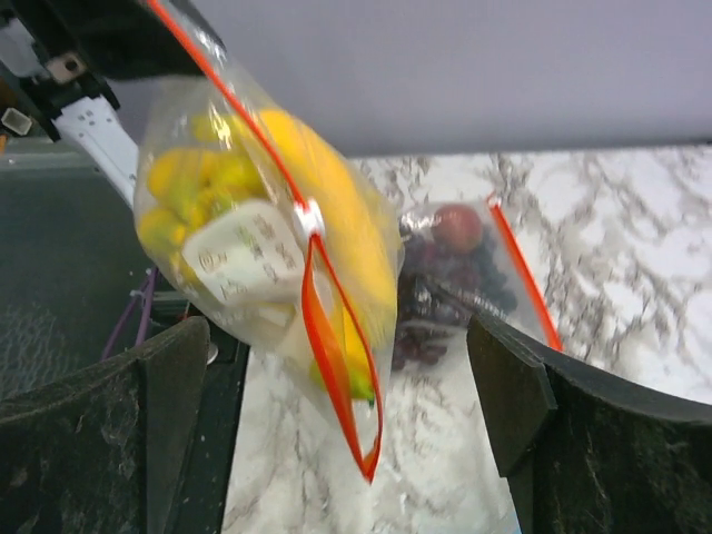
Question: How far away does the small red fruit at pixel column 458, row 225 sit from the point where this was shot? A rough figure will do.
Answer: The depth is 49 centimetres.

Question: Not the length, the width: how wide is the small red fruit at pixel column 458, row 225? A rough figure will do.
Answer: Something like 6 centimetres.

